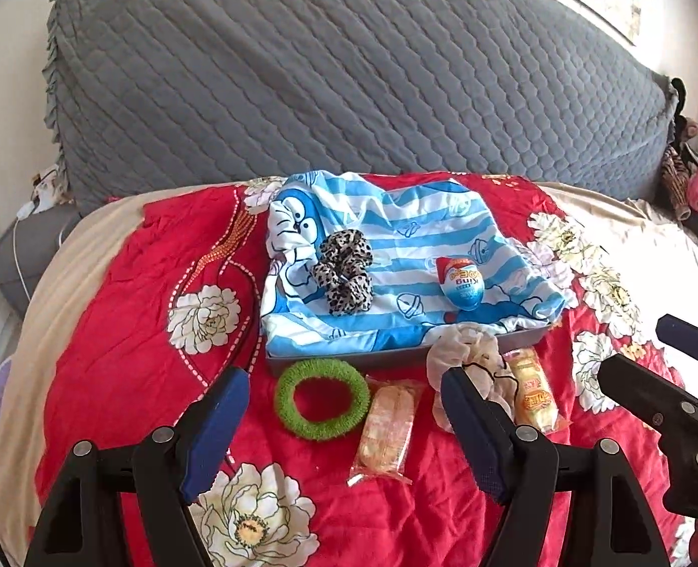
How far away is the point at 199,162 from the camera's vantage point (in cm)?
55.4

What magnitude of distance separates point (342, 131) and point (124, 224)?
461 mm

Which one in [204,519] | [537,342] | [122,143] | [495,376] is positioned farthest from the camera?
[122,143]

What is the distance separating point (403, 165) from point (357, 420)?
1.846ft

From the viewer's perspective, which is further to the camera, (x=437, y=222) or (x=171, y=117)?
(x=171, y=117)

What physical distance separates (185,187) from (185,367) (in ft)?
1.42

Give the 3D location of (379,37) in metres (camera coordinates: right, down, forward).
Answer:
(0.060, -0.493, 0.474)

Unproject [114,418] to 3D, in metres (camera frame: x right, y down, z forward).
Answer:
(-0.230, 0.131, 0.218)

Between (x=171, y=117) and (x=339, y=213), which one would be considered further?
(x=171, y=117)

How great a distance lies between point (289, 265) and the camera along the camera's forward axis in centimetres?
33.1

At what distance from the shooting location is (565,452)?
0.207 ft

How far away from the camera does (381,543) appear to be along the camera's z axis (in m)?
0.18

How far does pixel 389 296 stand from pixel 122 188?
62.3 centimetres

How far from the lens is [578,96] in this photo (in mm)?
575

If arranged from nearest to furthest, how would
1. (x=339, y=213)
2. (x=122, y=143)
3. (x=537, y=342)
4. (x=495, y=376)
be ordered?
(x=495, y=376), (x=537, y=342), (x=339, y=213), (x=122, y=143)

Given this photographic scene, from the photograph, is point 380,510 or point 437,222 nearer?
point 380,510

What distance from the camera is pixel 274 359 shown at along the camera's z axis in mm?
262

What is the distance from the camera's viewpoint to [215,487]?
0.660 ft

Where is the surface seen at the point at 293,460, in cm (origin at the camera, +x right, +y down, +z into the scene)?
(-4.8, 15.2, 23.2)

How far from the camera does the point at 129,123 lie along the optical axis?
0.46 m

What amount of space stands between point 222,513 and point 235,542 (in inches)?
1.08

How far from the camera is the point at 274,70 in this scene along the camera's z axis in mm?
481

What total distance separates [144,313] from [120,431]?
0.466ft
